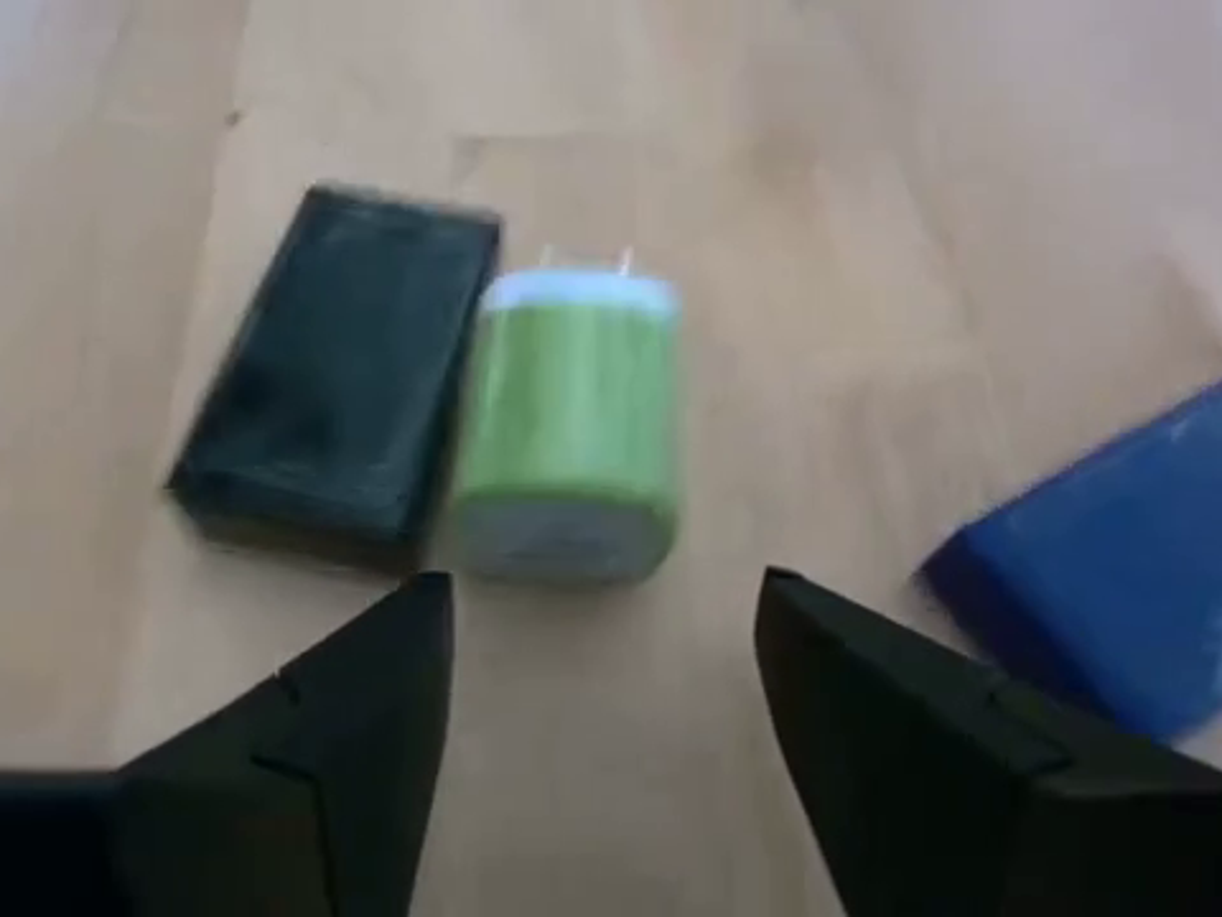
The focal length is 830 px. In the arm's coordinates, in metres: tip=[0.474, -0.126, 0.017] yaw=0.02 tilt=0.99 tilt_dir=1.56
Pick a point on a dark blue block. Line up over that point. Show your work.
Dark blue block: pixel (1139, 584)
Where the gripper would land: (594, 633)
Gap right in the image ≈ 0.069 m
Gap up in the image ≈ 0.001 m
Image right, in the arm's axes = (cos(yaw), sin(yaw)) = (cos(0.02), sin(0.02)) = (1.000, 0.020)
Image up, in the arm's axes = (-sin(yaw), cos(yaw)) = (-0.020, 1.000)
Move = gap right × image right + gap up × image up = 0.069 × (1.000, 0.020) + 0.001 × (-0.020, 1.000) = (0.069, 0.002) m
Goal = tip + move = (0.474, -0.126) + (0.069, 0.002) = (0.543, -0.124) m
Length of the move = √(0.069² + 0.002²) = 0.069 m
Lined up already (within 0.02 m)? 0.069 ≥ 0.02, so no
